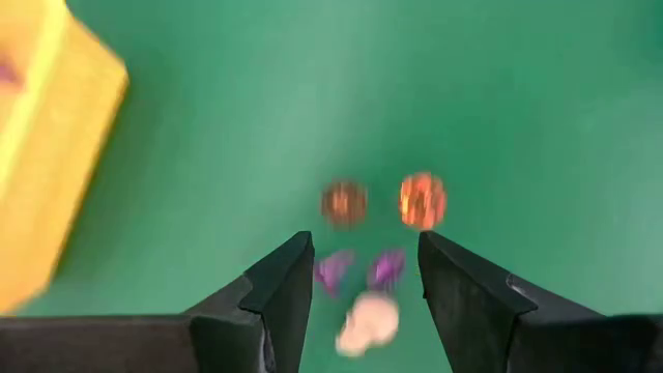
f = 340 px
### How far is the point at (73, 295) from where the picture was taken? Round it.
approx. 16 cm

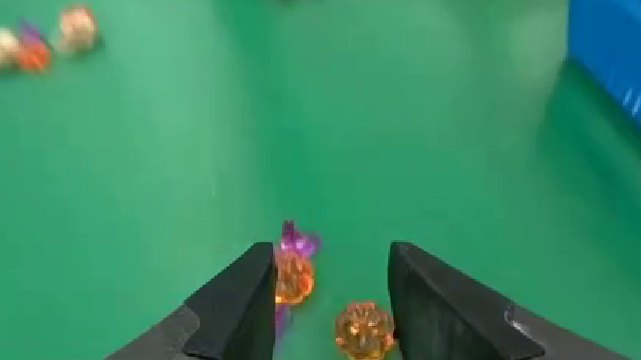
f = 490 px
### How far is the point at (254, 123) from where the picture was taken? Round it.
approx. 28 cm

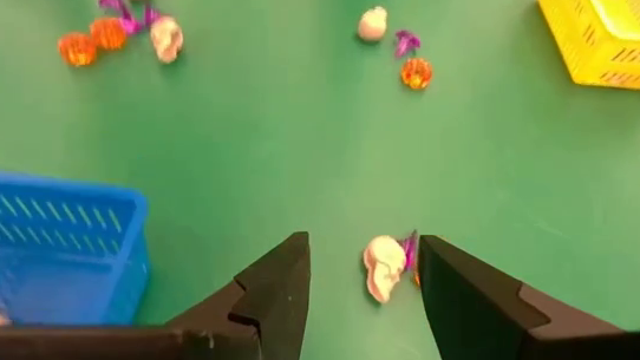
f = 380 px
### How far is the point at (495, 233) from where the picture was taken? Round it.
approx. 24 cm

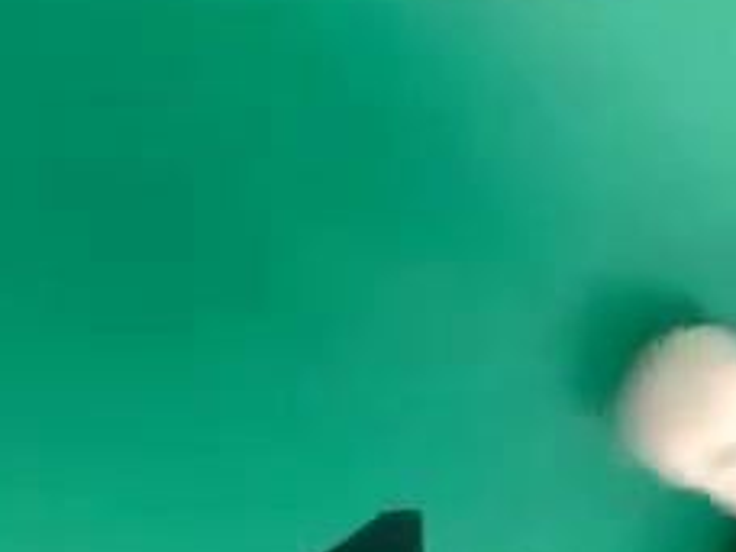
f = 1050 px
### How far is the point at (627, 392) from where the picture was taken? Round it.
approx. 16 cm

